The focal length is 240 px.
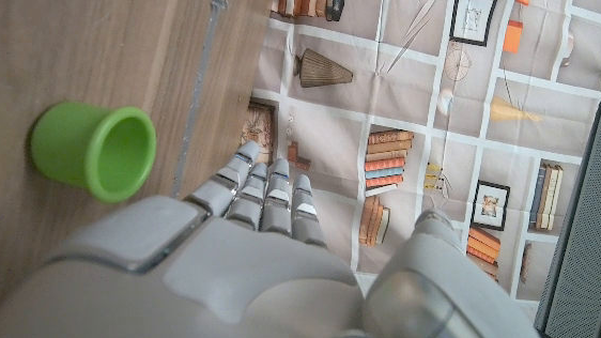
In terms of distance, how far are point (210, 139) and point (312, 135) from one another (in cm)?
25.6

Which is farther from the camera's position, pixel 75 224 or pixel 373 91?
pixel 373 91

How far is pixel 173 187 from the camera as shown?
0.28m

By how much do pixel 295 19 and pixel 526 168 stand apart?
666mm

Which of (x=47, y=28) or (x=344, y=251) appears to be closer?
(x=47, y=28)

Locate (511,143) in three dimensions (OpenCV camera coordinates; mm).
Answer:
(534, -58, 578)

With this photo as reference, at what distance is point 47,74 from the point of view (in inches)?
4.67

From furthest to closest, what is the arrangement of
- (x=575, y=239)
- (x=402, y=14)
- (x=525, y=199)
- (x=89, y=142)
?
(x=575, y=239)
(x=525, y=199)
(x=402, y=14)
(x=89, y=142)

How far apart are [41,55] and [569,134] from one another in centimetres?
93.8

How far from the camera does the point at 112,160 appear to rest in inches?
6.00

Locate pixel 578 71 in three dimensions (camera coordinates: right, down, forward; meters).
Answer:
(0.695, -0.226, 0.571)

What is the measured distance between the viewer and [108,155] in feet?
0.50

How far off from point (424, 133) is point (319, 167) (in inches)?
10.50

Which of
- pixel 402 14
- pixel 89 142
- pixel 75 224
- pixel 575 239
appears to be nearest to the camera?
pixel 89 142

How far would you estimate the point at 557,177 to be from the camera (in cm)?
59.2

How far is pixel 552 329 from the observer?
107.2 centimetres

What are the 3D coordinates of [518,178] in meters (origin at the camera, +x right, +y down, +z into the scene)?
(0.560, 0.022, 0.586)

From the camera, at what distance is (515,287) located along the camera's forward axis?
1.997 feet

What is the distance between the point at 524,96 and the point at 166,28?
0.76 m

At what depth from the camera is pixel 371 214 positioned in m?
0.56

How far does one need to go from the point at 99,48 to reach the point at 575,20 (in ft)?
3.06

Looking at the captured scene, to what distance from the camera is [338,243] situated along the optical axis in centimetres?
58.1

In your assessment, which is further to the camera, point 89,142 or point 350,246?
point 350,246
